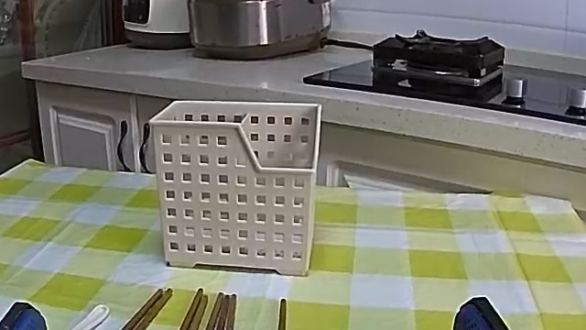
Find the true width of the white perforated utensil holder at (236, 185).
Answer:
Maybe 14.4 cm.
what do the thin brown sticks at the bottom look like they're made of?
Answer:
they look like they're made of wood.
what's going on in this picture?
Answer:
a pale basket full of square holes stands on a checkered tablecloth with some thin brown sticks in front of it, and a kitchen counter with a stove is behind.
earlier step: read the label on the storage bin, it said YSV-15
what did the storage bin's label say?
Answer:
it said YSV-15
